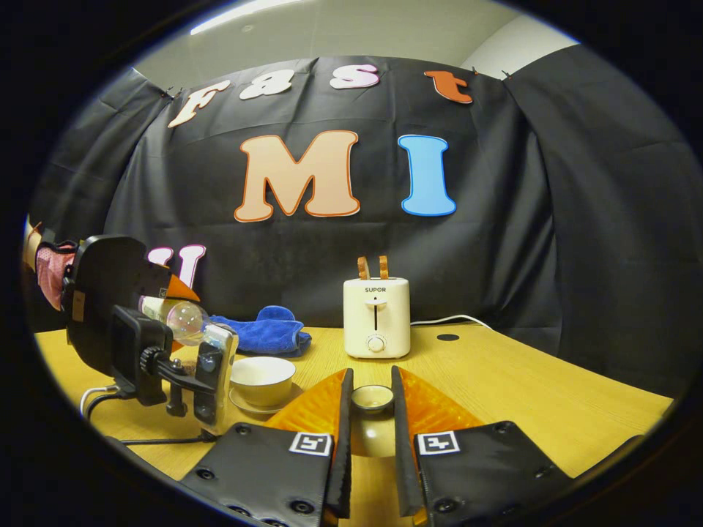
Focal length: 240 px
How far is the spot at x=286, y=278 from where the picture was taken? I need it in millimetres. about 711 mm
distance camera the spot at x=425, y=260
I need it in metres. about 0.682 m
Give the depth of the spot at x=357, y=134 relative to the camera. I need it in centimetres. about 66.1 cm
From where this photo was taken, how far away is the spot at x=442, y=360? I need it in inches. about 15.0 in
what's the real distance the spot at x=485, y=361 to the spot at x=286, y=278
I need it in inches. about 23.6 in
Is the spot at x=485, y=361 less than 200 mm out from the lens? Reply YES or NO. NO
